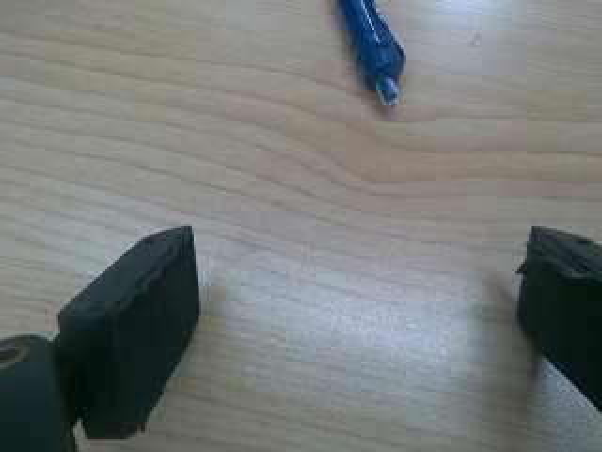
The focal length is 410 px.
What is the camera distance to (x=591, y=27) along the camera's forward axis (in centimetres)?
14.7

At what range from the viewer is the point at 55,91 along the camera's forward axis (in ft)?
0.470

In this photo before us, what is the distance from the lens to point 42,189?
0.407 feet

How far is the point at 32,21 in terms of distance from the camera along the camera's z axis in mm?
163

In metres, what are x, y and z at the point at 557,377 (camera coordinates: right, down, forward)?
(0.060, 0.035, 0.092)

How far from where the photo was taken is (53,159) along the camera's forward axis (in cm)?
12.9

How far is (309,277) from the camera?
10.6cm

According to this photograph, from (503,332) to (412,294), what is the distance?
0.023 meters

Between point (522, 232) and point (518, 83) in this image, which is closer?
point (522, 232)

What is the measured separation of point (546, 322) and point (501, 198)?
46 millimetres

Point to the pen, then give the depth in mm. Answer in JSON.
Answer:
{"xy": [373, 44], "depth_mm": 134}

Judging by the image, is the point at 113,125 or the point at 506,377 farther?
the point at 113,125

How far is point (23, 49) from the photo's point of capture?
0.155 meters

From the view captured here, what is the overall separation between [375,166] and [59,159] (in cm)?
9.7

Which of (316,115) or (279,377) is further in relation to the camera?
(316,115)

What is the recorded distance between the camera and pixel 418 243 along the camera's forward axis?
0.359 feet

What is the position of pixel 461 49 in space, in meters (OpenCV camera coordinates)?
(0.058, -0.064, 0.144)
